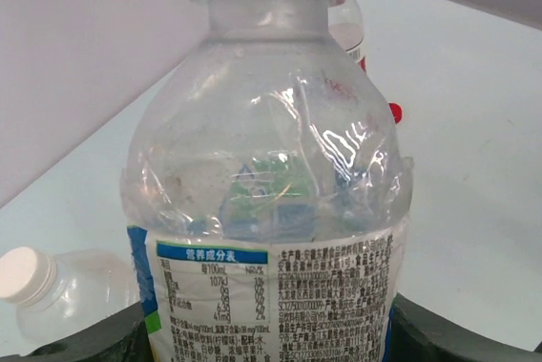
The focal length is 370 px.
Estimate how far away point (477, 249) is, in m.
0.423
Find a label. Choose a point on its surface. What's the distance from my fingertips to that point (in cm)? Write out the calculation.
Where the fingertips would meet: at (277, 276), depth ≈ 14.9 cm
Label: at (266, 333), depth ≈ 8.1 cm
Forward = object depth − fingertip depth = 8.1 − 14.9 = -6.8 cm
Right of the fingertips ≈ -0.1 cm
Down from the fingertips ≈ 0.4 cm
Total distance = √(forward² + right² + down²) = √((-6.8)² + (-0.1)² + 0.4²) = 6.8 cm
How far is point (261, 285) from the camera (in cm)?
7.7
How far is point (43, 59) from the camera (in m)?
0.554
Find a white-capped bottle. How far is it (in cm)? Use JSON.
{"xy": [61, 293], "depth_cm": 27.3}
